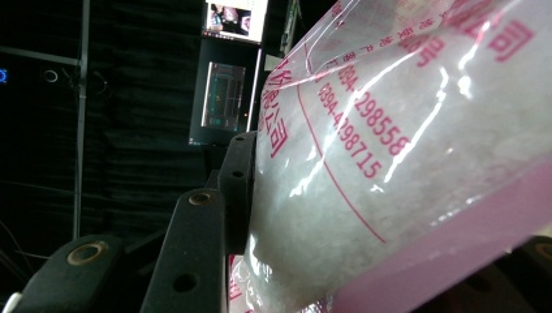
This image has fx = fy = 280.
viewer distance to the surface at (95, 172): 1.84 m
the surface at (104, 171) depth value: 1.84 m
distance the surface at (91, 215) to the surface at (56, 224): 0.26 m
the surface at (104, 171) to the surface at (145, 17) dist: 1.00 m
